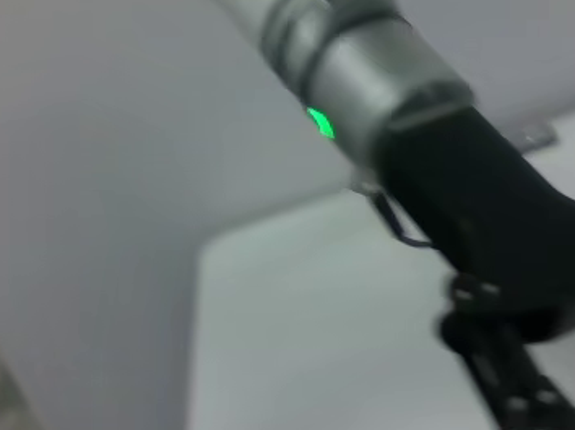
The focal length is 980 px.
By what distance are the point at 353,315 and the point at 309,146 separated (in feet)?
0.70

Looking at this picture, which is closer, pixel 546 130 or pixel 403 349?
pixel 403 349

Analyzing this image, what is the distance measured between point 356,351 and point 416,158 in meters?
0.21

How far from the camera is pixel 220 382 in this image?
23.74 inches

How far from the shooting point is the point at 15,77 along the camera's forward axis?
2.460 ft

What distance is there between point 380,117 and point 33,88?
0.42 m

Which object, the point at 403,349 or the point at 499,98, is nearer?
the point at 403,349

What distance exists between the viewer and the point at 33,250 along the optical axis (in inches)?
32.26

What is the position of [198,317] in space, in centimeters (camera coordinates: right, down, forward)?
(-6.2, 7.1, 68.4)

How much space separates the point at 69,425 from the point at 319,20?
23.47 inches

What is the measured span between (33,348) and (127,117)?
0.770 feet

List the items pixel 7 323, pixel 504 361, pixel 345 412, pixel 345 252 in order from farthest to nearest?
pixel 7 323, pixel 345 252, pixel 345 412, pixel 504 361

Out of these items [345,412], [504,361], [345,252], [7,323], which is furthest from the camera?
[7,323]

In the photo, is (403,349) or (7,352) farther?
(7,352)

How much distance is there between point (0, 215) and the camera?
2.635 feet

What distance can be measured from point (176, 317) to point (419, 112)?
1.619ft

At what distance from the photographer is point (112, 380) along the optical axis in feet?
2.90

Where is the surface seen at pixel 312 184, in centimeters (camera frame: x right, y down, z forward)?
(2.1, -2.5, 80.5)

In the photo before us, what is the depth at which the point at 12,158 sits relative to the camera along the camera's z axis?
78.0 centimetres

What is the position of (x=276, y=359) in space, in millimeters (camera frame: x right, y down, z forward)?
(-6, 89, 602)

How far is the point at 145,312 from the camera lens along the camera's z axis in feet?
2.80

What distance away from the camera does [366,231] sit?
706mm

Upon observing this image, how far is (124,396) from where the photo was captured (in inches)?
35.17
